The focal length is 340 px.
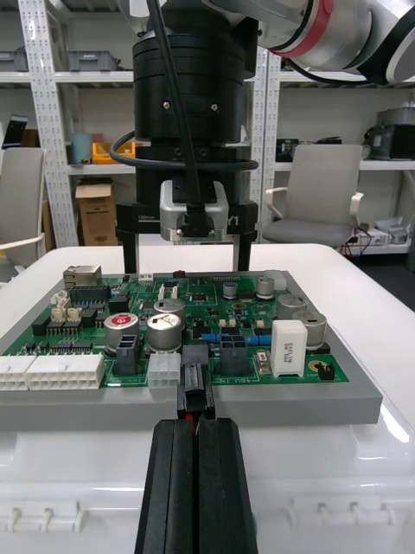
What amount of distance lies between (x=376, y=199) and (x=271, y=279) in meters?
2.990

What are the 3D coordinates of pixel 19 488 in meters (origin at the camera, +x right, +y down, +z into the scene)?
(-0.089, 0.102, 0.161)

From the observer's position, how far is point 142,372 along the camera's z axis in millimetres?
164

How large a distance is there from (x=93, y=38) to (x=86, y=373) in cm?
288.0

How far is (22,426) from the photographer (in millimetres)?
150

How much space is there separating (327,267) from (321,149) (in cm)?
161.6

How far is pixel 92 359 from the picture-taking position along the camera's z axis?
0.160 meters

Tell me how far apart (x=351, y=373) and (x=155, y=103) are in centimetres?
21.9

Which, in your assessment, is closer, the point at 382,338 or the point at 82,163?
the point at 382,338

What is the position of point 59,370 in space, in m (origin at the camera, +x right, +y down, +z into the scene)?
(-0.066, 0.043, 0.153)

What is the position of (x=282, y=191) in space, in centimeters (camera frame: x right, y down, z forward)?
(50.0, -54.1, 218.4)

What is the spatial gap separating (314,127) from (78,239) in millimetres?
2020

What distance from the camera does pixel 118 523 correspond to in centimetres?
16.5

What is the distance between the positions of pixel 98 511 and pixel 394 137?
112.52 inches

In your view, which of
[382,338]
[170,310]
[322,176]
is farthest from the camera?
[322,176]

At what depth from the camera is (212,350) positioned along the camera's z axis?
0.590ft

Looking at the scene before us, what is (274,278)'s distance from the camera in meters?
0.258

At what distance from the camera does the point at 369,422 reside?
0.146 meters

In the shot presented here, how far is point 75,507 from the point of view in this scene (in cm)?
16.3

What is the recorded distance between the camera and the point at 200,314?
218 millimetres

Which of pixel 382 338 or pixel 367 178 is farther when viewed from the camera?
pixel 367 178

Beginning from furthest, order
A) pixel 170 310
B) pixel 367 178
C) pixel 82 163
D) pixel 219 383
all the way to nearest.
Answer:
pixel 367 178 → pixel 82 163 → pixel 170 310 → pixel 219 383
